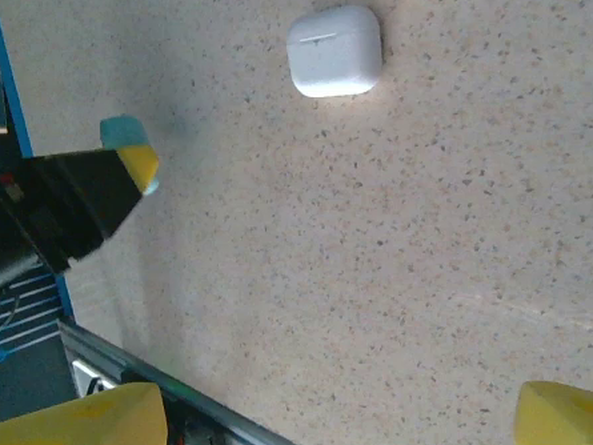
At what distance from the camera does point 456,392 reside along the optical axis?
0.296m

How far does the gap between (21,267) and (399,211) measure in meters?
0.228

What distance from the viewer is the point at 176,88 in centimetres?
41.8

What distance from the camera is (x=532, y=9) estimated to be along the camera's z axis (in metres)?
0.211

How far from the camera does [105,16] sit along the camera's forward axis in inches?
18.36

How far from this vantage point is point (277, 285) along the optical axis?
392 mm

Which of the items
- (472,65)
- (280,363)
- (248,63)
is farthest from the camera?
(280,363)

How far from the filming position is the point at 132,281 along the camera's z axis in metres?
0.578

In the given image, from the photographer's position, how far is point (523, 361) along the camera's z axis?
260 millimetres

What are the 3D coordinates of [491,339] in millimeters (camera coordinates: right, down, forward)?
(103, 62, 270)

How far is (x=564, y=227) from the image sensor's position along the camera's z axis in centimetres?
22.6

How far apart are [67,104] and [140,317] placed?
245 millimetres

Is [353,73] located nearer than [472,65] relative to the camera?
No

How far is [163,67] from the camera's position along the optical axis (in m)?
0.424

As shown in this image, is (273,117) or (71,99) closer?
(273,117)

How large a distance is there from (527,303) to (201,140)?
268mm

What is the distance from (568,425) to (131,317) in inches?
23.19

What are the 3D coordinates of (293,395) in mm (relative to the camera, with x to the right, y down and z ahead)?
(-2, 137, 416)

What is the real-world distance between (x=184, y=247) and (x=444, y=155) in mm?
283

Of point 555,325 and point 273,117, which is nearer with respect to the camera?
point 555,325

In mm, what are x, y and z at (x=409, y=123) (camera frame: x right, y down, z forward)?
(60, -52, 271)

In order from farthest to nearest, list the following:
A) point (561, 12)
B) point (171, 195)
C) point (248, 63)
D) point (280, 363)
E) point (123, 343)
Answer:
point (123, 343), point (171, 195), point (280, 363), point (248, 63), point (561, 12)

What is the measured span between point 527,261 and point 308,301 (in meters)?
0.167
